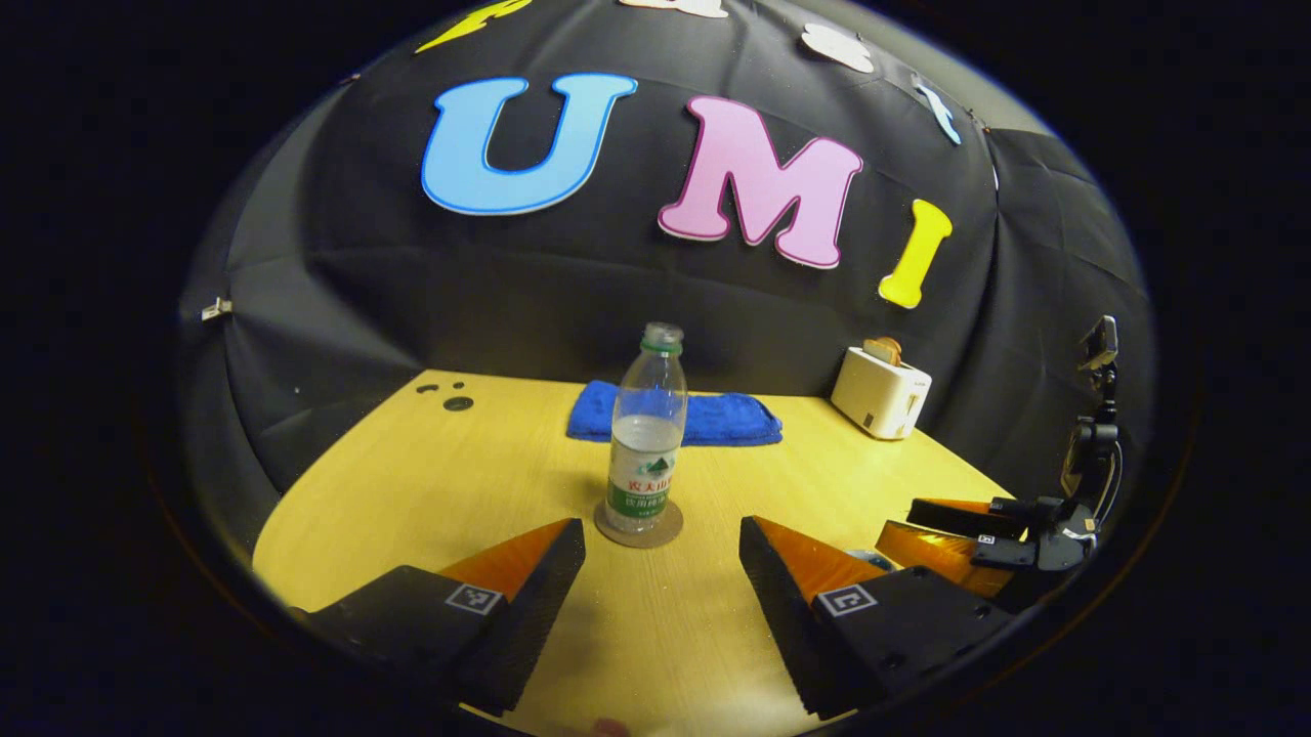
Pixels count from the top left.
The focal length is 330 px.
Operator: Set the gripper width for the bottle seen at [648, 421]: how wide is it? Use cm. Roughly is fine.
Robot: Close to 6 centimetres.
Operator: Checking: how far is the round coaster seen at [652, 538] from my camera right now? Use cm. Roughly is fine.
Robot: Maybe 30 centimetres.
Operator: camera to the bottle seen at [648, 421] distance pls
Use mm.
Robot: Close to 252 millimetres.
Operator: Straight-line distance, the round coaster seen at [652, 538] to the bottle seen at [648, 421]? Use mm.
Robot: Close to 163 millimetres.
